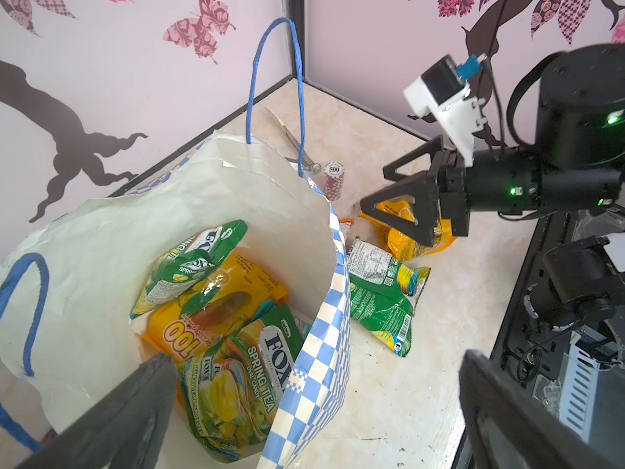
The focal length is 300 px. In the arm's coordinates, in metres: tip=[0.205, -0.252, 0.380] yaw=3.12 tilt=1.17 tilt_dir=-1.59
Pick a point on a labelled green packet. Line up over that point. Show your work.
Labelled green packet: pixel (193, 259)
Where the gripper would land: (313, 421)
Offset right in the picture ≈ -0.142 m
Offset up in the picture ≈ 0.157 m
Picture right, in the arm's axes = (cos(yaw), sin(yaw)) = (cos(3.12), sin(3.12)) = (-1.000, 0.022)
Picture up, in the arm's axes = (-sin(yaw), cos(yaw)) = (-0.022, -1.000)
Move = offset right * picture right + offset up * picture up = -0.142 * (-1.000, 0.022) + 0.157 * (-0.022, -1.000) = (0.139, -0.160) m
New position = tip + move = (0.205, -0.252) + (0.139, -0.160) = (0.344, -0.412) m
Length of the move = sqrt(0.139^2 + (-0.160)^2) = 0.212 m
Lined up before the move (within 0.02 m)? 0.212 >= 0.02, so no
